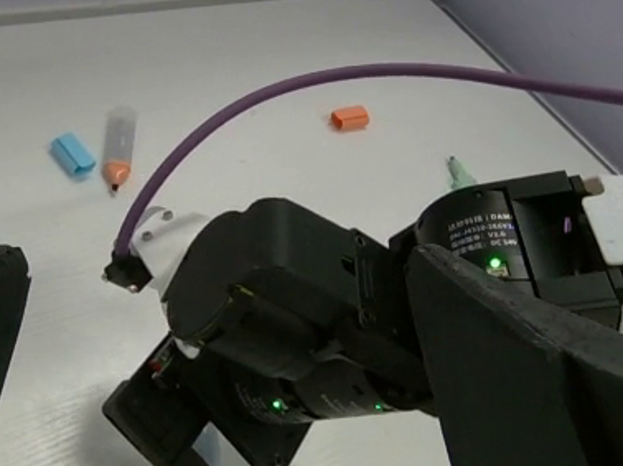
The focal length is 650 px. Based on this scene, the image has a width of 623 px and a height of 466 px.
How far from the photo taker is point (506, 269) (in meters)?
0.250

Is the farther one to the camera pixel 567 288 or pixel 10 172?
pixel 10 172

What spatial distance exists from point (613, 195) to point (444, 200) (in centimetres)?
6.3

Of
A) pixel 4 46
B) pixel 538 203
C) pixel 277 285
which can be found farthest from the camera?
pixel 4 46

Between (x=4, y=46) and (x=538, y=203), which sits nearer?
(x=538, y=203)

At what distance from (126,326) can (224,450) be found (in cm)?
11.4

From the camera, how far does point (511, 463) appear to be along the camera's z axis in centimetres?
10.2

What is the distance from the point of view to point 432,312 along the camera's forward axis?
0.140 meters

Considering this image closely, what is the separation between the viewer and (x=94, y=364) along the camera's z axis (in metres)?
0.449

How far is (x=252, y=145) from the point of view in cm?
63.8

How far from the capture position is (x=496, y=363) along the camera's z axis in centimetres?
10.6

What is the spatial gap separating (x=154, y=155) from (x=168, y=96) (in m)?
0.087

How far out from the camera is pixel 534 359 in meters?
0.093

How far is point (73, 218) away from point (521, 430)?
473 mm

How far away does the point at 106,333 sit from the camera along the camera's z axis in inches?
18.33

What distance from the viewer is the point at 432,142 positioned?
2.438 feet

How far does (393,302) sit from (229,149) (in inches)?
15.31

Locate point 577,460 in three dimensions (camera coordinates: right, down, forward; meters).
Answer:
(0.032, 0.027, 0.083)

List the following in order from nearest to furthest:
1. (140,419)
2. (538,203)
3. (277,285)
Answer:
(277,285) → (538,203) → (140,419)

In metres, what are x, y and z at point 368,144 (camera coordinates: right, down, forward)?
(0.060, -0.096, 0.702)

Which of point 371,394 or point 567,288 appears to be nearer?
point 567,288

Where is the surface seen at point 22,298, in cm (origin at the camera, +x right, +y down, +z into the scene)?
(-6.8, 1.6, 14.6)

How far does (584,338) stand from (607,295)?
0.511 ft
